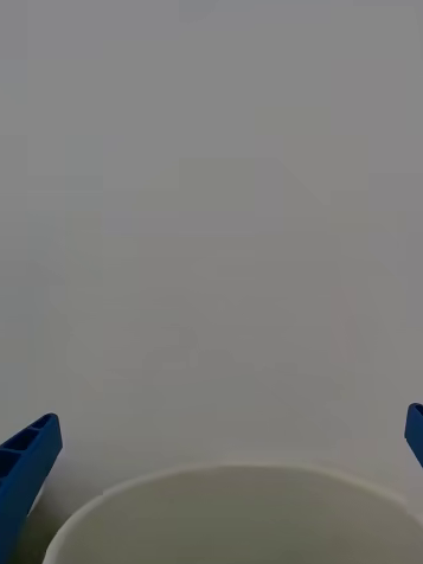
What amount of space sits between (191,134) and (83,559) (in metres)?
0.273

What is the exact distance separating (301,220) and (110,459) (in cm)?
22.8

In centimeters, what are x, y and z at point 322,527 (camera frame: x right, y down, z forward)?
(7.5, 16.6, 30.5)

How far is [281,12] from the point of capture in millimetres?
316

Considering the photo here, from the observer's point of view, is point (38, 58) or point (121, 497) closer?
point (121, 497)

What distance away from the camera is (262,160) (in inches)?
12.72

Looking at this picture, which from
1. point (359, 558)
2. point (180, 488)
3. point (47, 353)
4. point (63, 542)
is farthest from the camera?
point (47, 353)

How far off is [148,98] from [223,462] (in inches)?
10.57

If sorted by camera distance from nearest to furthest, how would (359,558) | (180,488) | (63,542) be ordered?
(63,542) → (359,558) → (180,488)

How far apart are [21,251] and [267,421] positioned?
223 mm

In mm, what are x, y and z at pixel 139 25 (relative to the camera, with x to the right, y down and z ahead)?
(-51, -183, 334)

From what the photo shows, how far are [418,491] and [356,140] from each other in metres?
0.247

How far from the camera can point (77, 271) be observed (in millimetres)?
352

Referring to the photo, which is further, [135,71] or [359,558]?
[135,71]

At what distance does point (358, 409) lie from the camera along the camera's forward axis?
31.8cm

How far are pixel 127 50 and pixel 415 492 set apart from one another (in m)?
0.374

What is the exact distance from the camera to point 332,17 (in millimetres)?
309

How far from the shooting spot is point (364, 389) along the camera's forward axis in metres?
0.317

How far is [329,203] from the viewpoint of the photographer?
316 mm

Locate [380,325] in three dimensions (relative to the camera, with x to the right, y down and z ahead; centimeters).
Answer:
(11.6, 3.0, 31.3)

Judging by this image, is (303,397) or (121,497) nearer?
(121,497)

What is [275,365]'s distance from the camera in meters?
0.328

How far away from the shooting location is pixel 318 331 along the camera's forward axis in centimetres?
32.1
